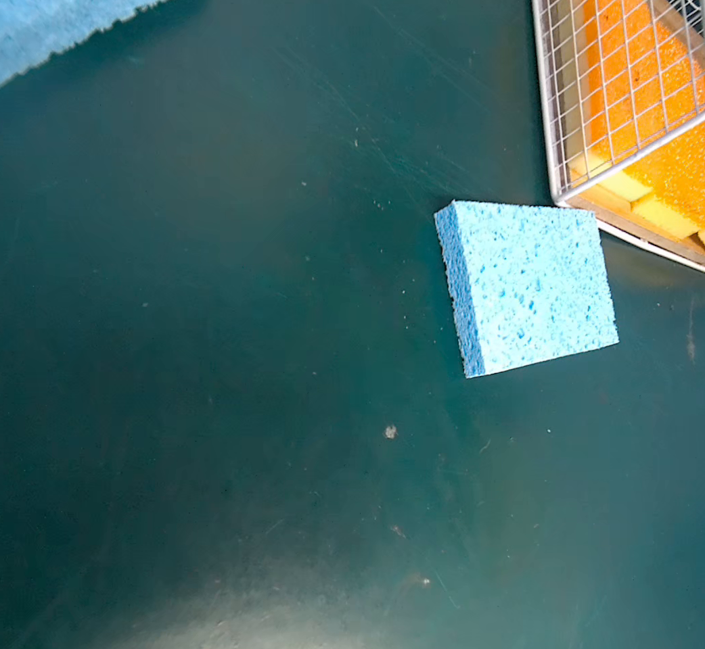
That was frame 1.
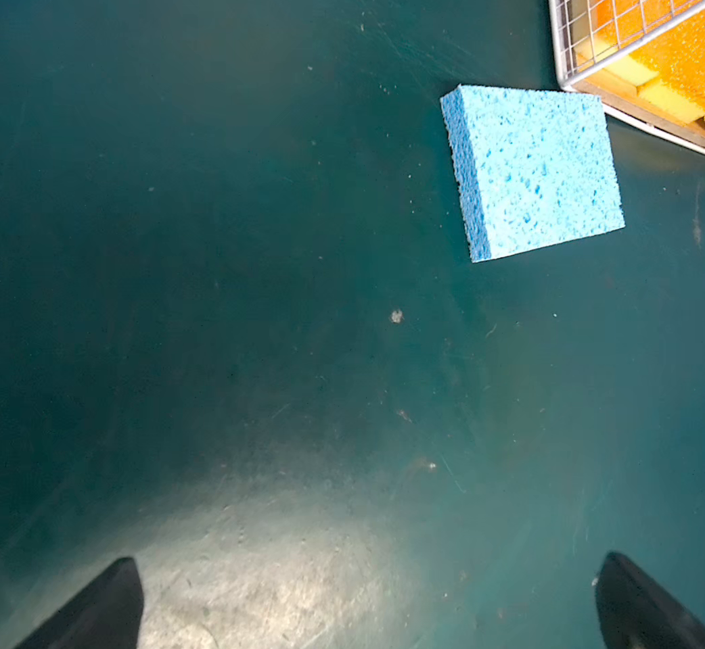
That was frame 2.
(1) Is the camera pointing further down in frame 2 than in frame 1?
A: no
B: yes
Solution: B
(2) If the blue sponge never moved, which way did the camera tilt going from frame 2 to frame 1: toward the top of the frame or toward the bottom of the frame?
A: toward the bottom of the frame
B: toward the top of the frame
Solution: B
